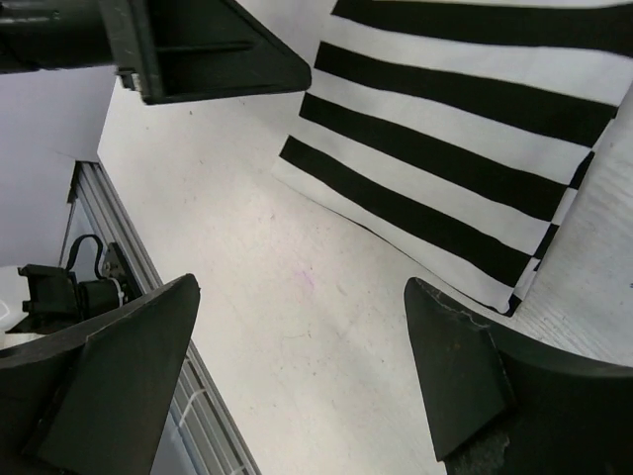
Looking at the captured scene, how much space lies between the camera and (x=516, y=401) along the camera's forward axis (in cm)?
6.8

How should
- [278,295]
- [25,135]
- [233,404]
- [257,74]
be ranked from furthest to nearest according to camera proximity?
[25,135]
[233,404]
[278,295]
[257,74]

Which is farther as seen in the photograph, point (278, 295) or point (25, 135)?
point (25, 135)

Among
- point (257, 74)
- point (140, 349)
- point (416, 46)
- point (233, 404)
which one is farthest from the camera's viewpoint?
point (233, 404)

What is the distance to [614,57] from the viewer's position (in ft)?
0.625

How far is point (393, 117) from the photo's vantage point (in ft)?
0.908

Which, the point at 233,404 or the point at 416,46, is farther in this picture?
the point at 233,404

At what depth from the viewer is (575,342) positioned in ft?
0.665

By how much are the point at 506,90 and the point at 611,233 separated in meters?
0.096

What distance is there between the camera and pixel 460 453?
94 mm

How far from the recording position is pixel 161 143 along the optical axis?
52.0cm

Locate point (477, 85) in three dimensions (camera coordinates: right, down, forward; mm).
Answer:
(98, -96, 234)

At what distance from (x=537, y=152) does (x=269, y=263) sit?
0.240m

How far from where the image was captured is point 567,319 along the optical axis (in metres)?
0.205

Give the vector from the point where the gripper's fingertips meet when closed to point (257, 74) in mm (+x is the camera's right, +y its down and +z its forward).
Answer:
(-25, -105, 53)

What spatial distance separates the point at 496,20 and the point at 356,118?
11.0 centimetres

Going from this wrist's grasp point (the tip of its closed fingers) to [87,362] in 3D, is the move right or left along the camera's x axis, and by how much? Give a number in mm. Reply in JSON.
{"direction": "left", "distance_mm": 41}

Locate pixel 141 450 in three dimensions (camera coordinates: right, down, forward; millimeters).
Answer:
(-47, 56, 103)

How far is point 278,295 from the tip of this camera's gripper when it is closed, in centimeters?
21.6

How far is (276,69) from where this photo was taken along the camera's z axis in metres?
0.205

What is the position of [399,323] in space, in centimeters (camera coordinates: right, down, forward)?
(5.8, 5.7, 27.5)

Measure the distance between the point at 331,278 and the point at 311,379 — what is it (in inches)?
3.61

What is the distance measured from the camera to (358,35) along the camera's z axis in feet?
0.971

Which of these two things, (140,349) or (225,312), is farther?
(225,312)

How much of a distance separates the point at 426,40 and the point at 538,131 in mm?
102

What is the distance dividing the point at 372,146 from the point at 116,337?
23.6 cm

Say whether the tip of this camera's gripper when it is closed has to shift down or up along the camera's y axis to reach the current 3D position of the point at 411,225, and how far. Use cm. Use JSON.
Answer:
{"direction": "up", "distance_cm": 2.9}
